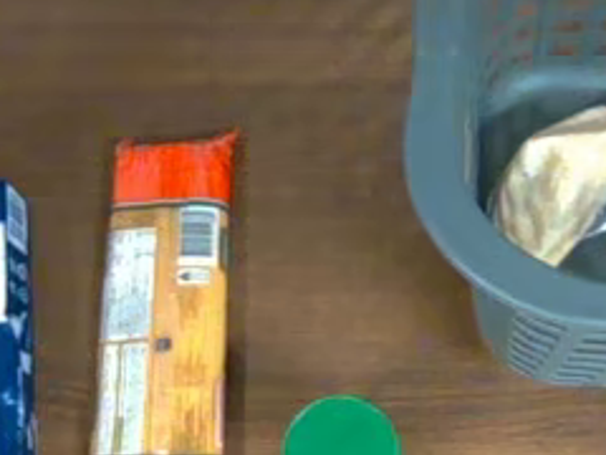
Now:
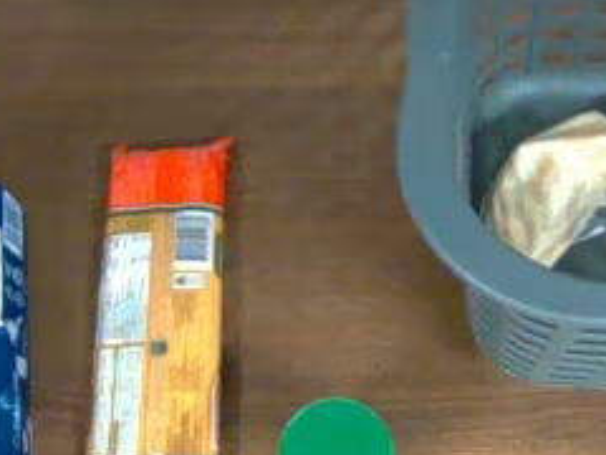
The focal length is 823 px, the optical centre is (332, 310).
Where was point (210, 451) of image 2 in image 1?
[215, 448]
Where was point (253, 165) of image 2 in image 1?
[258, 159]
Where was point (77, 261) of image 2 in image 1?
[81, 256]
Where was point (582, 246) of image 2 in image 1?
[590, 242]
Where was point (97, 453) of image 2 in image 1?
[101, 450]
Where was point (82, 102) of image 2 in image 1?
[86, 96]
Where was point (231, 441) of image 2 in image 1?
[235, 438]
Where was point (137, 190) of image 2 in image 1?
[141, 185]
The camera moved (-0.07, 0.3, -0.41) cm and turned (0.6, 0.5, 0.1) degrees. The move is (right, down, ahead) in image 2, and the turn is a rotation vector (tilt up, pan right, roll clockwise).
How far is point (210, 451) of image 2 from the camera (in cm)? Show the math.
Same point in image 1: (215, 448)
Lens distortion: small
Without the rotation = (215, 448) rotated by (-0.6, -0.5, -0.1) degrees = (208, 457)
Shift in y = 457 - 451 = 6 px, too small to triangulate
Estimated depth ≈ 52.4 cm
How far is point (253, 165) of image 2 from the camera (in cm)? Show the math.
Same point in image 1: (258, 159)
Lens distortion: small
Without the rotation = (258, 159) rotated by (-0.6, -0.5, -0.1) degrees = (251, 168)
Shift in y = 168 - 165 = 3 px, too small to triangulate
Estimated depth ≈ 61.9 cm
